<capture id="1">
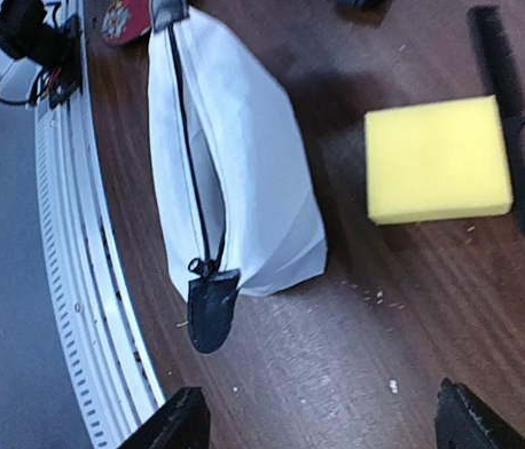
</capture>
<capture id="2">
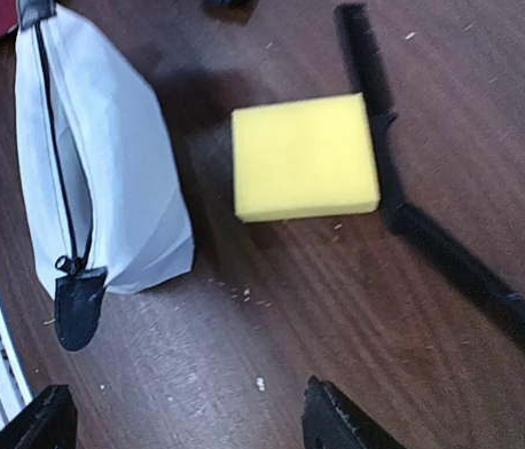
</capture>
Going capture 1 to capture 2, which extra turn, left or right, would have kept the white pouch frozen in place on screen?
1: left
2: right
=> 1
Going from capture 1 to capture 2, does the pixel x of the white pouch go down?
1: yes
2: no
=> 1
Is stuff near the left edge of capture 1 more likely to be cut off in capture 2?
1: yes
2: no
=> 1
